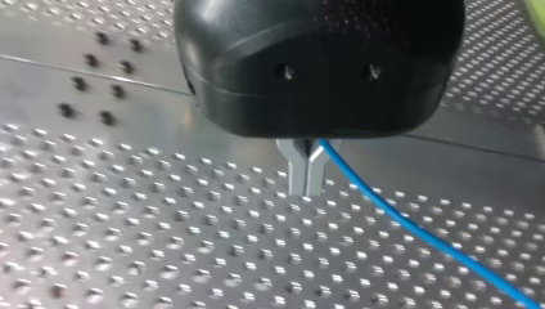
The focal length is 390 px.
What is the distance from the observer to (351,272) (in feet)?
0.909

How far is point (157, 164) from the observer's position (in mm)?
293

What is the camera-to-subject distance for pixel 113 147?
293mm

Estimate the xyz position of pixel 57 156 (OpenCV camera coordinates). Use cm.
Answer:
(-15.6, -0.7, 27.9)

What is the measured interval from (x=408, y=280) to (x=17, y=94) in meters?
0.325

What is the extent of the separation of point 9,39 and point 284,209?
0.907ft

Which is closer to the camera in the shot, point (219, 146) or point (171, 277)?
point (171, 277)

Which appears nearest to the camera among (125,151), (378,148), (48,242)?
(48,242)

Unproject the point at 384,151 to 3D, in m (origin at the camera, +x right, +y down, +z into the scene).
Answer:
(0.097, -0.014, 0.350)

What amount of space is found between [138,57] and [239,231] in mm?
191

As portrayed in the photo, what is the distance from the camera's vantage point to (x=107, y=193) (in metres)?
0.270

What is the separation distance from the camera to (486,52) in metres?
0.487

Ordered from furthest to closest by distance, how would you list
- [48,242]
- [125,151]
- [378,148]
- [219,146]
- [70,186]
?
[378,148], [219,146], [125,151], [70,186], [48,242]

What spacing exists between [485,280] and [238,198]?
194mm

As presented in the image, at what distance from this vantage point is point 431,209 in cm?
32.2

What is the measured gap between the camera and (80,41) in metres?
0.349

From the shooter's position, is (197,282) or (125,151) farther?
(125,151)

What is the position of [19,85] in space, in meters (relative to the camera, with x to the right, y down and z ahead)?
(-0.202, -0.064, 0.308)

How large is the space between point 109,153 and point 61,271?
90 millimetres

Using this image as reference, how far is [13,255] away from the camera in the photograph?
234mm

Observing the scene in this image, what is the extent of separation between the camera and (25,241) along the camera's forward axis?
0.241 metres

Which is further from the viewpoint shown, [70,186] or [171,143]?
[171,143]

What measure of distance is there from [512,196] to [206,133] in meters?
0.275
